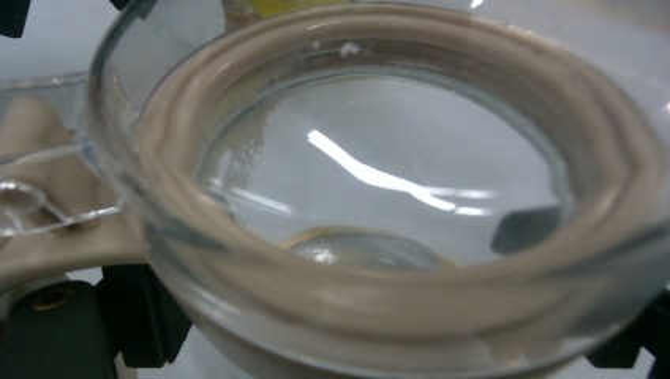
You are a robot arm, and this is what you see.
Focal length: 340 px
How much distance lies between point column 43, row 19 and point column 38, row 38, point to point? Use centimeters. 3.0 cm
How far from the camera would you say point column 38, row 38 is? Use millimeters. 275 mm
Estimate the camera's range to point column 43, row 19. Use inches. 11.5 in
